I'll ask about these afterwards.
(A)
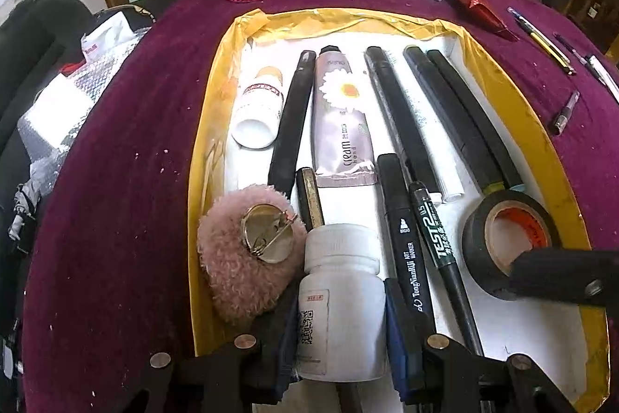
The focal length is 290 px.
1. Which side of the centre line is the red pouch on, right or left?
right
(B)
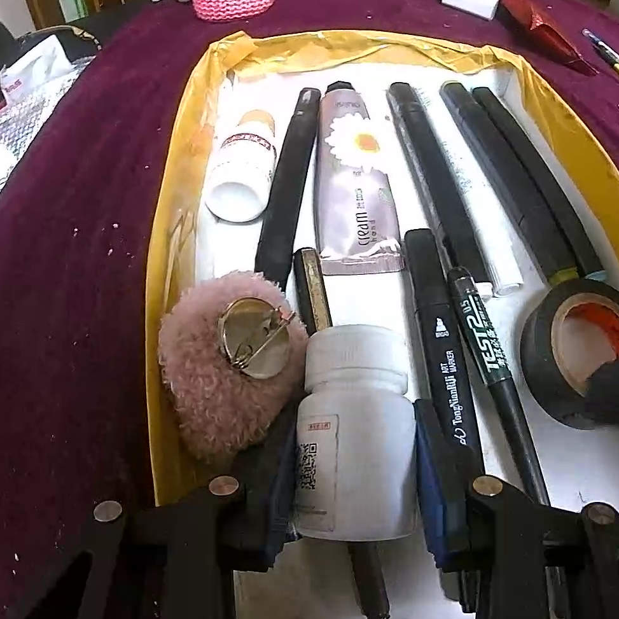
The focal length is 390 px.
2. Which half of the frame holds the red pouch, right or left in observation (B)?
right
